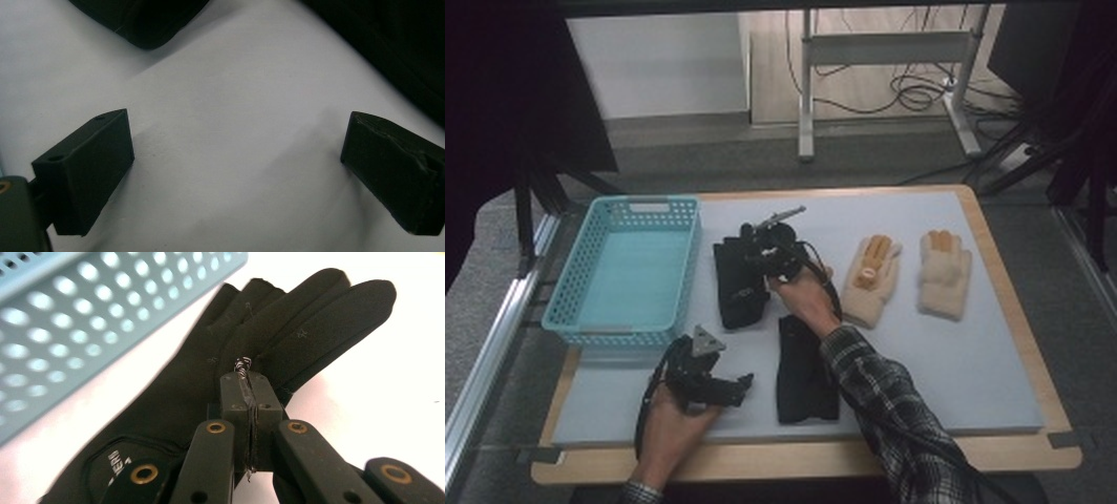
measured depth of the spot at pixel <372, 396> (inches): 5.5
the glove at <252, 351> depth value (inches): 5.1
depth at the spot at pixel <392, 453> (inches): 4.9
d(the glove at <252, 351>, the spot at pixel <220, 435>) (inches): 2.9
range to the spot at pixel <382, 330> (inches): 6.4
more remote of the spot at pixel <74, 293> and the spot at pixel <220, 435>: spot at pixel <74, 293>
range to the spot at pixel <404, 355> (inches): 5.9
